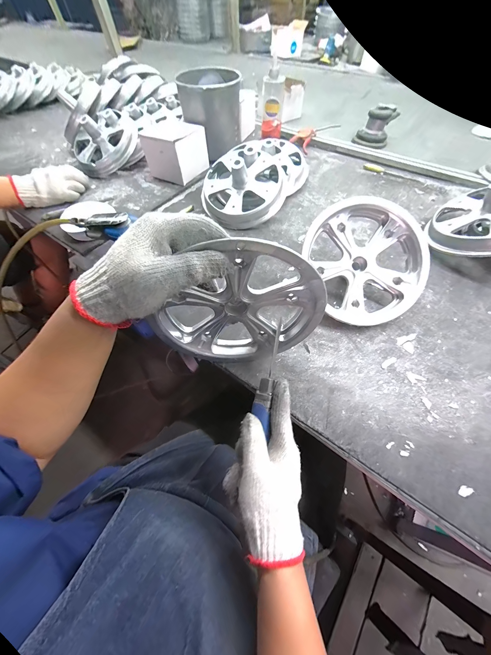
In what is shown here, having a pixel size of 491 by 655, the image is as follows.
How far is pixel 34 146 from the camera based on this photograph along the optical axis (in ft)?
2.591

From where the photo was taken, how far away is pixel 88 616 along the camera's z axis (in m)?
0.164

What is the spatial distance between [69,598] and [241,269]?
305 millimetres

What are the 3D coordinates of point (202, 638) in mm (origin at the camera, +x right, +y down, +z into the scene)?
(-37, 270, 194)

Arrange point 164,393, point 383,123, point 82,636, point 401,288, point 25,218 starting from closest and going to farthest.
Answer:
1. point 82,636
2. point 401,288
3. point 25,218
4. point 383,123
5. point 164,393

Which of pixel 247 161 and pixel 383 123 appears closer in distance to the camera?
pixel 247 161

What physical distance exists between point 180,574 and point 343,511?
85.3 centimetres

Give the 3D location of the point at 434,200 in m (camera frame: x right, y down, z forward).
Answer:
(0.491, -0.329, 0.581)

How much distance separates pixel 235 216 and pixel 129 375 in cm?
85.9

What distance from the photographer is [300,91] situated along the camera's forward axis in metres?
0.803

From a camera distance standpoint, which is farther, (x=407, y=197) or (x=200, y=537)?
(x=407, y=197)

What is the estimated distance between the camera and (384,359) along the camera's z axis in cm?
36.8

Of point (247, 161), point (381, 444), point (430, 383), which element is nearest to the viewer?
point (381, 444)

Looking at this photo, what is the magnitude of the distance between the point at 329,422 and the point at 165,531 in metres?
0.239

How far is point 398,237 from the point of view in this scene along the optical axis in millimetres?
396

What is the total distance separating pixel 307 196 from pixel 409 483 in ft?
2.112

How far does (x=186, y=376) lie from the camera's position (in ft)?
3.605

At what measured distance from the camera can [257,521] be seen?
23.0cm

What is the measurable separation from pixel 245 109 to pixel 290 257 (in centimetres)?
86.5

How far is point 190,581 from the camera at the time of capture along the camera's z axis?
0.224 metres

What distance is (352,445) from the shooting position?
306 millimetres

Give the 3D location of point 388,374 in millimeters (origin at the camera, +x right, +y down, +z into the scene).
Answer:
(227, 74, 355)

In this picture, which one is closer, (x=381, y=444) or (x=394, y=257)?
(x=381, y=444)
